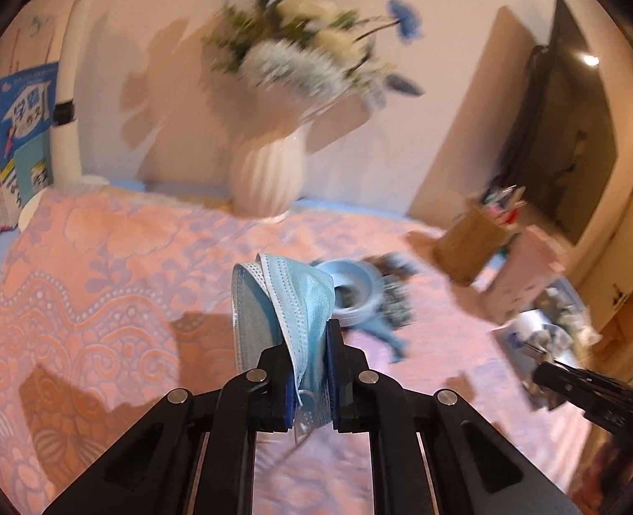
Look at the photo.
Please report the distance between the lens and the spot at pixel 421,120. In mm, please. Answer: I'd say 370 mm.
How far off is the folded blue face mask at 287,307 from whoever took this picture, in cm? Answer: Somewhere near 10.4 cm.
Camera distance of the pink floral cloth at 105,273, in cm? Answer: It's 17.1 cm away.
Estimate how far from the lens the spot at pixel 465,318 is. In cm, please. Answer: About 29.4 cm.
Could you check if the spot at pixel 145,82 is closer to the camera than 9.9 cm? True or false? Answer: False
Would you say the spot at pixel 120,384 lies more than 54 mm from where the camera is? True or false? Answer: True
